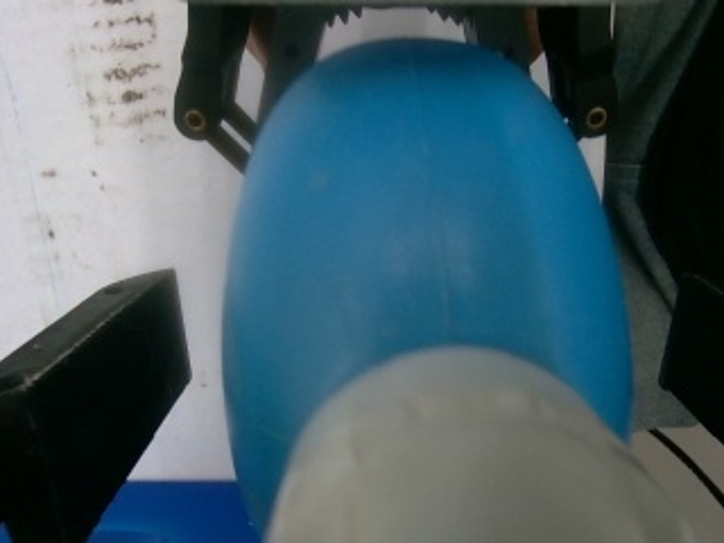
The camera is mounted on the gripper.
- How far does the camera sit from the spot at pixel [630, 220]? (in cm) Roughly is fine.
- around 36 cm
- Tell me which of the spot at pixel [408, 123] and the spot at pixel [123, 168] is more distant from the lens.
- the spot at pixel [123, 168]
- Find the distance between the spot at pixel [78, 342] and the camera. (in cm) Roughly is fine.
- around 8 cm
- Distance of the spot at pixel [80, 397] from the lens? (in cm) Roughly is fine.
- around 8 cm
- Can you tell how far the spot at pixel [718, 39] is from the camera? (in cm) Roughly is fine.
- around 29 cm
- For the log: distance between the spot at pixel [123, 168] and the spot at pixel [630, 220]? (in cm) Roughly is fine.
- around 34 cm
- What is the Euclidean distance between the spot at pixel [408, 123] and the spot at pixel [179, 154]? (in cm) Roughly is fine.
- around 23 cm
